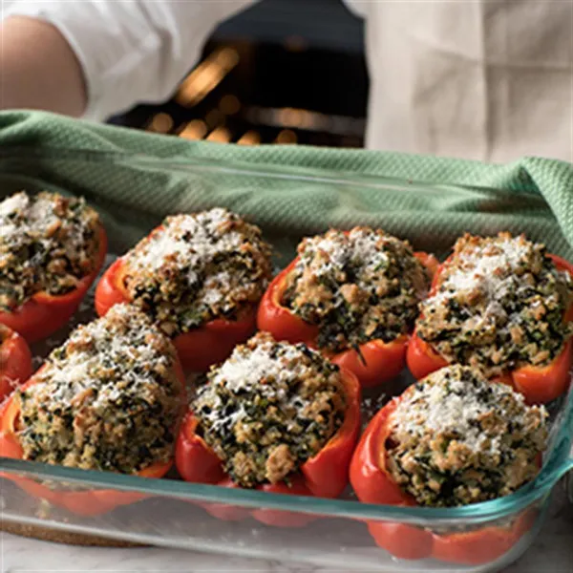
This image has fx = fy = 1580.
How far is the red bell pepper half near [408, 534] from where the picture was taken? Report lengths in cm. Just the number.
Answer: 66.0
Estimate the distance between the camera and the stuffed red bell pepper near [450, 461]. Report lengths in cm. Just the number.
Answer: 67.2
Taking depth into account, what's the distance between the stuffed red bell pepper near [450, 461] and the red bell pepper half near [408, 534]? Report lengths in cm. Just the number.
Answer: 3.7
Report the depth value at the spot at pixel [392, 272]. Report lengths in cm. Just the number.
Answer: 79.5
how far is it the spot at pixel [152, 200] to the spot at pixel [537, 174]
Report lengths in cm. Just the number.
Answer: 22.1
